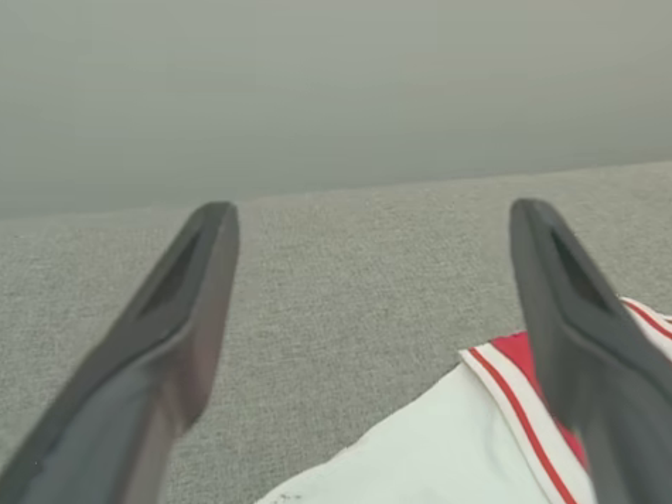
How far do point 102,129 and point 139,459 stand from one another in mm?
605

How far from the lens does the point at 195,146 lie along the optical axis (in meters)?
0.655

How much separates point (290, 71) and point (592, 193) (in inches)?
11.74

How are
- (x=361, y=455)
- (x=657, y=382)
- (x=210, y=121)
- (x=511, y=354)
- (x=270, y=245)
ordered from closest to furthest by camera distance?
1. (x=657, y=382)
2. (x=361, y=455)
3. (x=511, y=354)
4. (x=270, y=245)
5. (x=210, y=121)

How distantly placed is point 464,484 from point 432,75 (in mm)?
474

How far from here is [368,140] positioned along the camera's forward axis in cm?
68.5

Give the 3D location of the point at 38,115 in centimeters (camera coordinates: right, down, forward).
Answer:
(-26.6, -12.3, 61.0)

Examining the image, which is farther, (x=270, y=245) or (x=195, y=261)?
(x=270, y=245)

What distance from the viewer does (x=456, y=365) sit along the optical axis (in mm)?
313

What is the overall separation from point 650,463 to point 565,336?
17 mm

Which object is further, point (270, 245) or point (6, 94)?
point (6, 94)

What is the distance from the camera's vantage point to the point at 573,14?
0.646 meters

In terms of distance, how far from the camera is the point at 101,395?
7.4 centimetres

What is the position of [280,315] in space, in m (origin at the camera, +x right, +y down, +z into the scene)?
(-0.026, 0.029, 0.336)

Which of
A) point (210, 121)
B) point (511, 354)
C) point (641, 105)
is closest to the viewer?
point (511, 354)

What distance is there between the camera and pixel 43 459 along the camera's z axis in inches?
2.66

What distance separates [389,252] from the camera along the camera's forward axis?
388 millimetres

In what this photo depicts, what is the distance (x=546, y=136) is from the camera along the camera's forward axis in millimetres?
722

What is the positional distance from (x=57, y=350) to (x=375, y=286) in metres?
0.153

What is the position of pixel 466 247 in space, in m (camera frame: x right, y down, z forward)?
(0.074, -0.004, 0.392)

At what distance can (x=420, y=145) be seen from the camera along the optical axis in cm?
69.9

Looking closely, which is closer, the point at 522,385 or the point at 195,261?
the point at 195,261

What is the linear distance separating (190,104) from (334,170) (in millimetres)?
159
